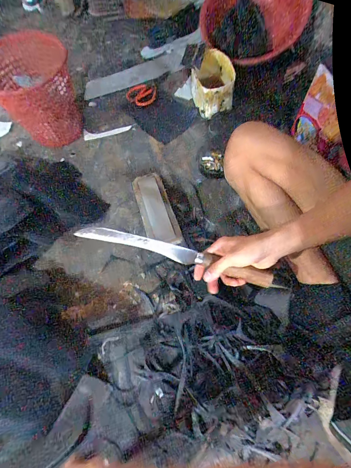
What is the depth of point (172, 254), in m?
0.44
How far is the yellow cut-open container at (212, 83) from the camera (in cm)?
82.6
